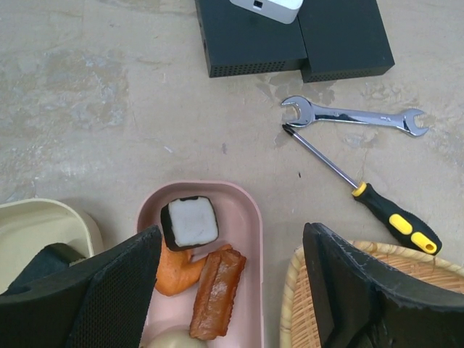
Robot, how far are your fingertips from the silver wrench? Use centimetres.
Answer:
Approximately 21.5cm.
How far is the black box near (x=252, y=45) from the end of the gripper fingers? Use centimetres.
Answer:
Approximately 21.9cm.
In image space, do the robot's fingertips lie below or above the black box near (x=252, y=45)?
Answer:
Below.
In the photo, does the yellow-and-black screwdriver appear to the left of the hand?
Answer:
Nope.
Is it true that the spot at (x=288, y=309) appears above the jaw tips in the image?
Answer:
Nope.
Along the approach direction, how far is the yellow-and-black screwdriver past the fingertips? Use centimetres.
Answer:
Approximately 7.9cm.
